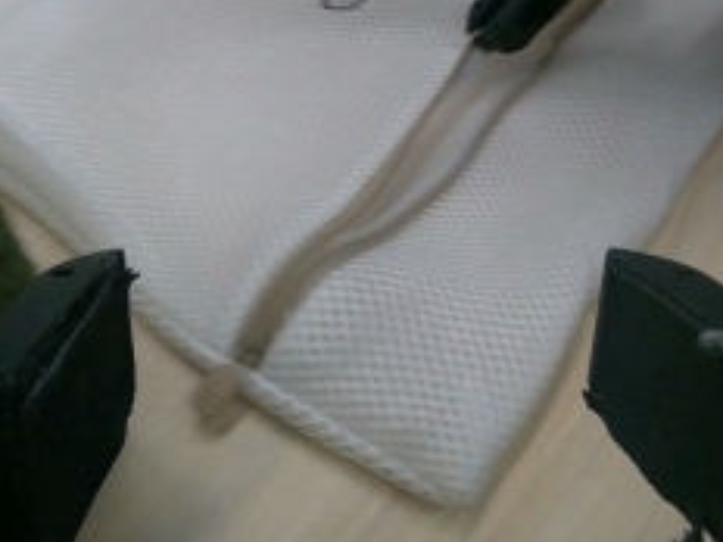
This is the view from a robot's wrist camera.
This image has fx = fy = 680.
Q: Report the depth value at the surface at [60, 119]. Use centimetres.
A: 25.2cm.
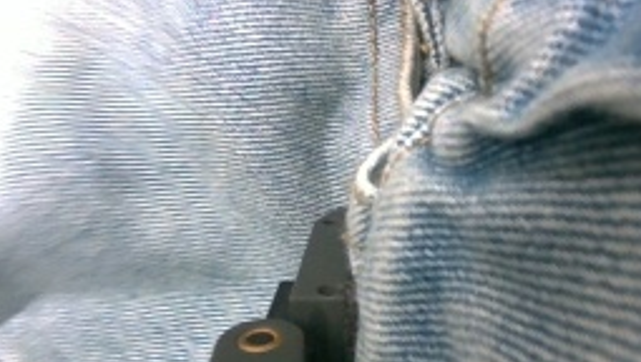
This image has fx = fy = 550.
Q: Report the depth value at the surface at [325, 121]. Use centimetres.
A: 15.3cm.
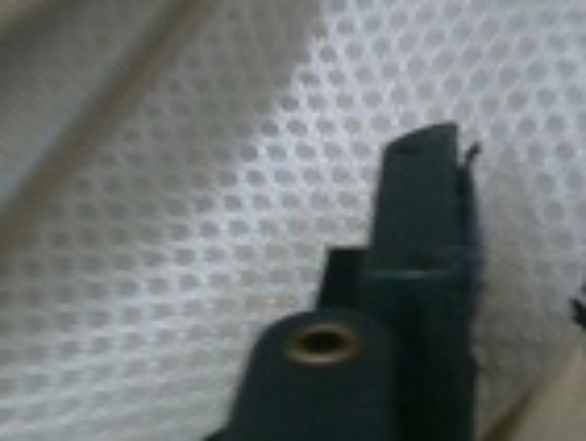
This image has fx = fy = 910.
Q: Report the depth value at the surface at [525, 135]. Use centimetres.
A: 11.0cm.
